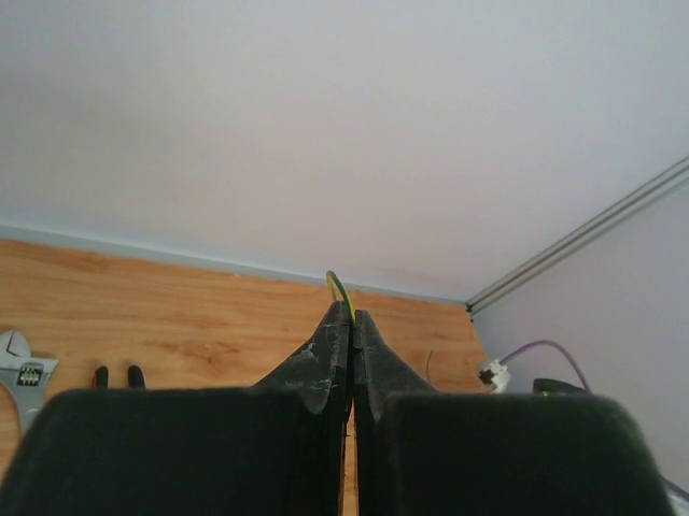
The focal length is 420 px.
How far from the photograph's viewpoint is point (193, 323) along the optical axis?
0.600m

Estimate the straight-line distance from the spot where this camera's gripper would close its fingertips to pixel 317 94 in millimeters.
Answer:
403

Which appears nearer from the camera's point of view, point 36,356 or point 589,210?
point 36,356

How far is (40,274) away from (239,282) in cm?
26.9

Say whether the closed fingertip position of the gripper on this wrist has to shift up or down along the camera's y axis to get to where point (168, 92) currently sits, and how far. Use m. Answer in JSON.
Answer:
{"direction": "up", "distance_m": 0.197}

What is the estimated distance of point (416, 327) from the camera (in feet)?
2.995

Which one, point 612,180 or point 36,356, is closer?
point 36,356

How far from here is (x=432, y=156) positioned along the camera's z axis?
24.57 inches

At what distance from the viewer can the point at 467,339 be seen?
1.005 meters

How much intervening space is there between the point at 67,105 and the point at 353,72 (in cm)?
30.3

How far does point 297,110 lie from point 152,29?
17.0cm

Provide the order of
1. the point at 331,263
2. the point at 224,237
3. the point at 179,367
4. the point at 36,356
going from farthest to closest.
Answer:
the point at 331,263 → the point at 224,237 → the point at 179,367 → the point at 36,356

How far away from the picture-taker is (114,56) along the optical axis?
0.397 metres

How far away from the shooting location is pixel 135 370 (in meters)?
0.498

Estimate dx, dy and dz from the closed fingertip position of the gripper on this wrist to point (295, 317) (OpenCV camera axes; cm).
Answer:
(-9.5, 7.7, 57.3)

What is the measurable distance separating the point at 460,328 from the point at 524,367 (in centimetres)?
18.4

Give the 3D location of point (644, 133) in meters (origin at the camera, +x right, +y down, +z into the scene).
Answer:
(0.501, -0.219, 0.710)

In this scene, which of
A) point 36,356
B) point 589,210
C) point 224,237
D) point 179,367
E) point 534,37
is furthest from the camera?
point 589,210

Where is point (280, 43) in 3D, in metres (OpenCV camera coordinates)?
(-0.072, -0.224, 0.428)

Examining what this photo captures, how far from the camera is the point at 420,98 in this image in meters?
0.530

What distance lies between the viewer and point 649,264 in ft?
2.761

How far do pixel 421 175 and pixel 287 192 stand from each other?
209mm

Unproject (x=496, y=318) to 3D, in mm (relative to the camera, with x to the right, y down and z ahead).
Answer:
(378, 148, 1089)

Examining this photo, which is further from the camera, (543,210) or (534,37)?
(543,210)

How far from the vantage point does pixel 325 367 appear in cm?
8.9

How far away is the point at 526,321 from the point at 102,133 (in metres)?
0.948

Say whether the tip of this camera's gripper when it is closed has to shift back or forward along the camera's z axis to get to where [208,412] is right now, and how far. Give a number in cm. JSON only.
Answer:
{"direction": "back", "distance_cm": 11.6}
